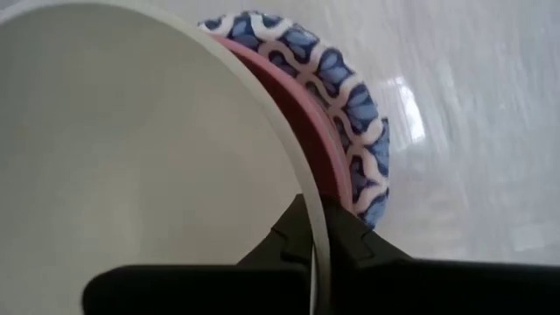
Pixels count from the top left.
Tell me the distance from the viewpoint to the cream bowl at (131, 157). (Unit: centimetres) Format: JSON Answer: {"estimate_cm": 13.0}
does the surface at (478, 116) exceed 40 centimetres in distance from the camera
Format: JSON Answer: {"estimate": false}
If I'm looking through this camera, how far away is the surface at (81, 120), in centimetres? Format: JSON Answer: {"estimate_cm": 12.5}
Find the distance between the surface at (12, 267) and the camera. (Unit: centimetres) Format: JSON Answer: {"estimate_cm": 13.3}
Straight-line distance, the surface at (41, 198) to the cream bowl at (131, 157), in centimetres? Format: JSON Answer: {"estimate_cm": 4.9}
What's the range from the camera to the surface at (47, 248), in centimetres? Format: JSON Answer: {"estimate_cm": 13.6}
